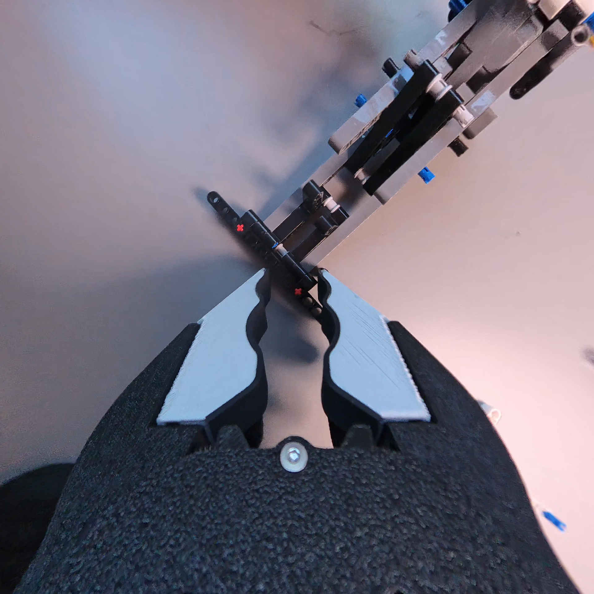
Query: Estimate depth: the spot at (120, 163). Reply in plain English.
Result: About 15.0 cm.
Query: Which is closer: the spot at (539, 442), the spot at (352, 342)? Reply in plain English.
Result: The spot at (352, 342) sits closer.
Query: Please estimate how far the spot at (305, 224) lies from the spot at (367, 87). Reply in plain English.
Result: ~10.1 cm
Query: The spot at (570, 301) is how far from the camera? Reply in plain English.
Result: Estimated at 16.5 cm.
Query: Give me the depth of the spot at (305, 224). Reply in plain English.
Result: I'd estimate 14.5 cm.
Query: does the camera sit more than 9 cm from the spot at (367, 87)
Result: yes
Query: What's the range from the camera to the spot at (467, 260)? Reply in plain English.
Result: The camera is 16.2 cm from the spot at (467, 260).
